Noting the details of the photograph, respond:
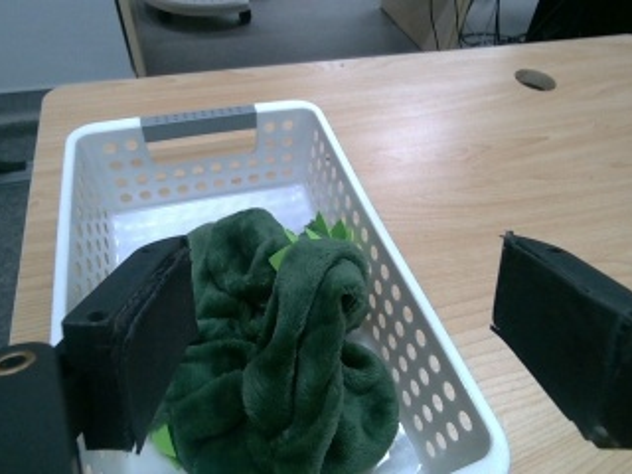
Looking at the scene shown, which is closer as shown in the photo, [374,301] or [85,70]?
[374,301]

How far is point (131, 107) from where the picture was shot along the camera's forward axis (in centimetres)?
41.8

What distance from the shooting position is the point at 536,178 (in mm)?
404

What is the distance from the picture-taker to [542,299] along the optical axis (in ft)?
0.278

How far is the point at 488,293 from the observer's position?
31.5 centimetres

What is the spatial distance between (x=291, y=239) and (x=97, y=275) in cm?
12.7

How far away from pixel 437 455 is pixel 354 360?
62mm

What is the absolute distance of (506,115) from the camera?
0.467m

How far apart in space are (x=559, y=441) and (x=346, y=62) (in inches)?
16.92

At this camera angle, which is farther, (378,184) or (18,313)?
(378,184)

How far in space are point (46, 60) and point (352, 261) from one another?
1434mm

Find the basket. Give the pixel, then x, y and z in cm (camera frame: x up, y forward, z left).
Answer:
(297, 107), at (9.4, 31.2, 1.4)

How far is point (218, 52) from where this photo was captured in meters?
1.591

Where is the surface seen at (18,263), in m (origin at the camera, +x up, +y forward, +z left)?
(-0.063, 0.982, 0.703)

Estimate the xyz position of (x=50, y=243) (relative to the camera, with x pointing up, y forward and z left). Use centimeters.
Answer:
(-0.5, 30.5, 19.4)

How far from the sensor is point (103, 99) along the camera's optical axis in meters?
0.423

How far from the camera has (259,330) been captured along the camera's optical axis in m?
0.213

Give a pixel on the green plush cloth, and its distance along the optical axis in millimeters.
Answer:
[297,334], 182 millimeters

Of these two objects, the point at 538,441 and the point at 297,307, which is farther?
the point at 538,441
